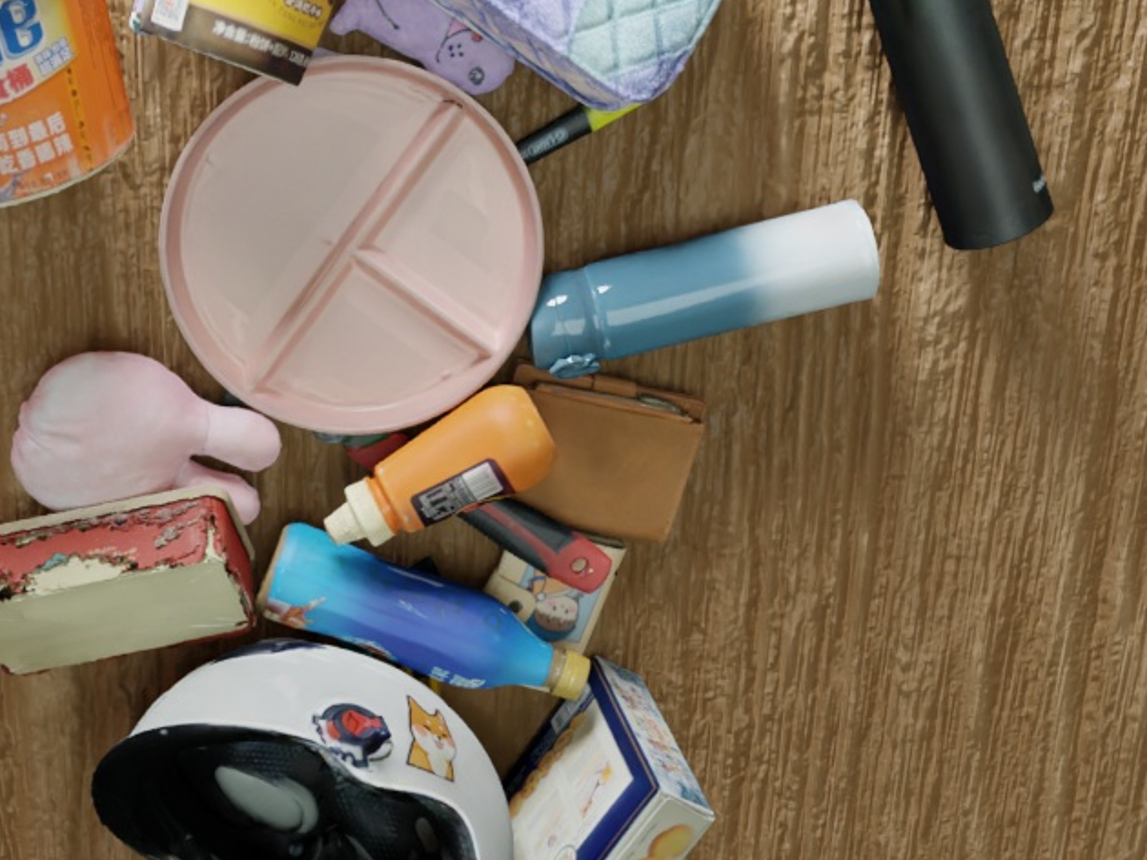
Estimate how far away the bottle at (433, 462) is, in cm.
103.1
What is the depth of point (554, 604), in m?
1.120
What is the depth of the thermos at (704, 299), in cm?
104.1
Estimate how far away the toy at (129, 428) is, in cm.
103.8
